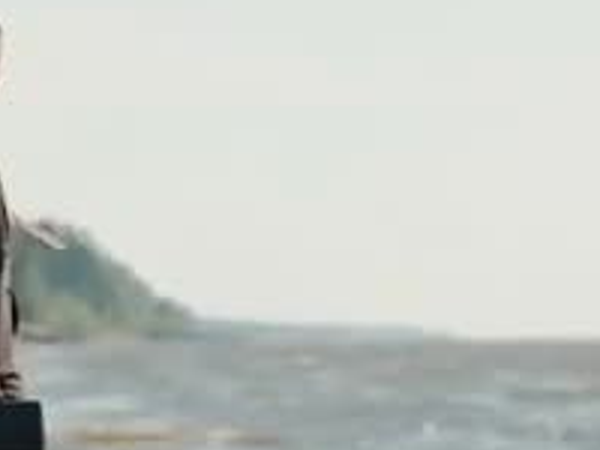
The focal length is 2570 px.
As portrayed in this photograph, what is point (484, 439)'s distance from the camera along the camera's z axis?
42.1m

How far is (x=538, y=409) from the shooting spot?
195ft

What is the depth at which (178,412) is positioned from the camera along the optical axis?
2206 inches

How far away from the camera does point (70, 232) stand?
10.6 meters

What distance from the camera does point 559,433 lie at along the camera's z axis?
148 feet

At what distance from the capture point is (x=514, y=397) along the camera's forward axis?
70.6 m

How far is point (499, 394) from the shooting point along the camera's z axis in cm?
7314

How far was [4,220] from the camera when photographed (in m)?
10.3
